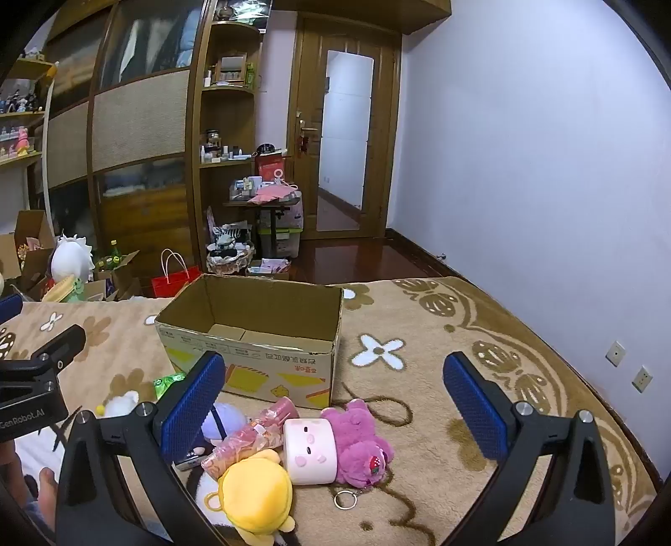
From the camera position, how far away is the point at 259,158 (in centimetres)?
160.1

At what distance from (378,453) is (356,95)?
2272mm

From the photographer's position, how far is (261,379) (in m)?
0.296

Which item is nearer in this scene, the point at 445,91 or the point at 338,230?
the point at 445,91

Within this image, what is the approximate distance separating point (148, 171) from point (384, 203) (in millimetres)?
1901

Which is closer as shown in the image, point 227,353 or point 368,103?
point 227,353

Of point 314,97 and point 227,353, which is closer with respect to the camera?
point 227,353

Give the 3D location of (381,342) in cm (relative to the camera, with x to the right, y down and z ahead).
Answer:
(8.0, 11.1, 43.6)

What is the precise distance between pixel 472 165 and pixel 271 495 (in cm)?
171.5

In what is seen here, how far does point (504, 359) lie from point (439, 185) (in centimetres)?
156.2

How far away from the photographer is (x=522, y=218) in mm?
1054

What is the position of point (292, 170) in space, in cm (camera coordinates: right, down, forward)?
(-33.1, -83.3, 185.6)

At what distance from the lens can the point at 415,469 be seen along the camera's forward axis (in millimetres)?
233

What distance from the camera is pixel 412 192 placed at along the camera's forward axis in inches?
78.24

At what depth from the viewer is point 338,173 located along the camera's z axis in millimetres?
2043

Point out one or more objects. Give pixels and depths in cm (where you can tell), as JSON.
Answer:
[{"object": "metal key ring", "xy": [345, 499]}, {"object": "yellow plush", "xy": [256, 492], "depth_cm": 17.3}, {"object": "crinkled pink wrapped packet", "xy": [247, 441], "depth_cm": 22.6}, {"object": "cardboard box", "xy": [269, 357], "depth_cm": 27.3}, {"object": "magenta plush bear", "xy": [360, 441], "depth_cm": 24.1}]

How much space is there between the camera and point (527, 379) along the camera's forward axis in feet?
1.122

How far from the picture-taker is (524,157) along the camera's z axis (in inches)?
37.64
